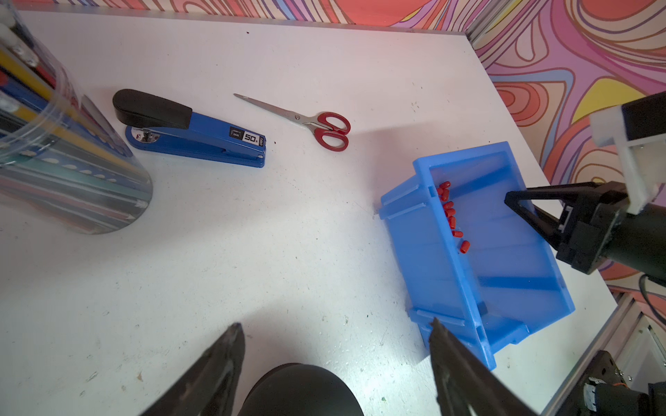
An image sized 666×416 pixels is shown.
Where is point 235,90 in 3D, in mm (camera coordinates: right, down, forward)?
(-147, -158, 344)

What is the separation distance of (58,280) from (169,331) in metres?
0.106

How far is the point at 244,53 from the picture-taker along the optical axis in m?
0.370

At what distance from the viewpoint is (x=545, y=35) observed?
565 mm

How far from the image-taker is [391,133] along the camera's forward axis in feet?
1.409

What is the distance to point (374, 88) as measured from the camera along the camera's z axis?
451 mm

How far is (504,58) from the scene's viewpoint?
0.645 m

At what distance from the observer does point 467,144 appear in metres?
0.498

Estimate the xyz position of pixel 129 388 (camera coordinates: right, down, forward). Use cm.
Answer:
(-18.4, 15.5, 20.9)

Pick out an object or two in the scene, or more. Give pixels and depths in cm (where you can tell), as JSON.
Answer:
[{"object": "bin", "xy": [433, 281], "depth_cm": 27.6}, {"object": "sleeves", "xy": [449, 210]}]

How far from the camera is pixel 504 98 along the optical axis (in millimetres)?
667

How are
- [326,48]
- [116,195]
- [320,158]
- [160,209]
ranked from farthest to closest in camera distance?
[326,48]
[320,158]
[160,209]
[116,195]

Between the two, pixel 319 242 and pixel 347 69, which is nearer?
pixel 319 242

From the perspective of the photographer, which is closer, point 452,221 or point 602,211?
point 602,211

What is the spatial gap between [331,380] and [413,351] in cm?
16.5

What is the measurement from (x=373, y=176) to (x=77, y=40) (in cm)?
42.0

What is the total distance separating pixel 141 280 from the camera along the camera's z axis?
0.236 m

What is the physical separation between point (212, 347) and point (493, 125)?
2.191ft
